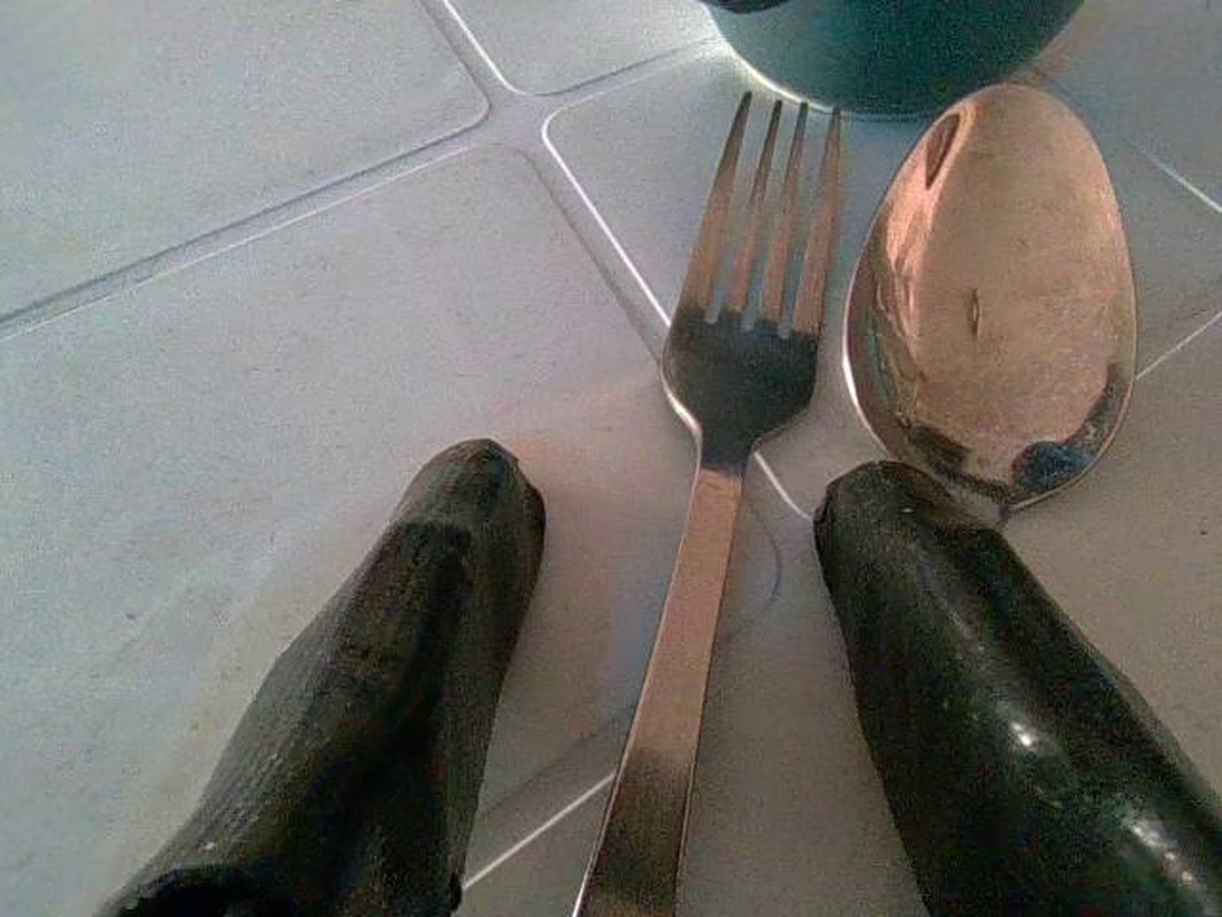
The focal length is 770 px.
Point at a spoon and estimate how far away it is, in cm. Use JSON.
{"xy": [993, 289], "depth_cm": 10.9}
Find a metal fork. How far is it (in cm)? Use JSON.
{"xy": [715, 402], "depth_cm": 11.0}
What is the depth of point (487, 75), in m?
0.151
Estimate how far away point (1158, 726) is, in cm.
5.7
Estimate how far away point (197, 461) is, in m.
0.106
